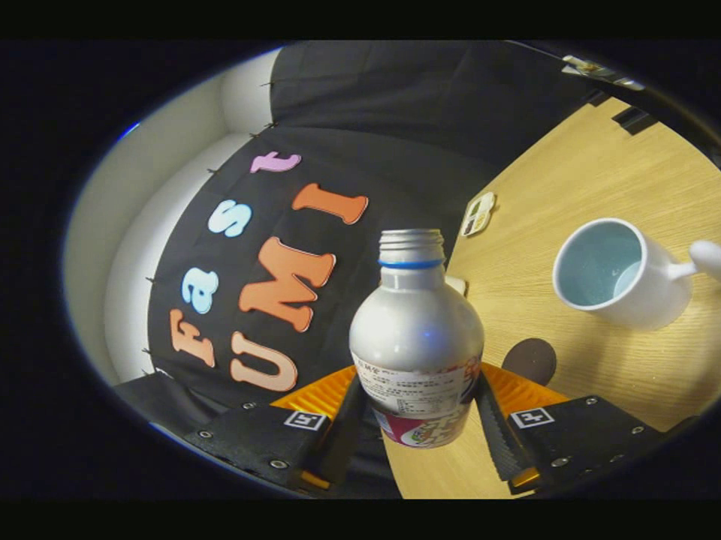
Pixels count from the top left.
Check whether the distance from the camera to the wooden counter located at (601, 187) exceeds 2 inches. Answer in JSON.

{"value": true}

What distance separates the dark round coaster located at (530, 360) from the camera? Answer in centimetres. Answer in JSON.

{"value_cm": 18.0}

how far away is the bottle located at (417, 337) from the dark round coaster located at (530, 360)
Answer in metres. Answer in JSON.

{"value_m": 0.183}

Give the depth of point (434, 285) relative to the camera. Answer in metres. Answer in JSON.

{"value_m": 0.097}

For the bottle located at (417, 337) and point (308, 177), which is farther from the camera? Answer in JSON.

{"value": "point (308, 177)"}

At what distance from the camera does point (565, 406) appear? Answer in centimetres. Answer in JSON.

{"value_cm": 5.2}

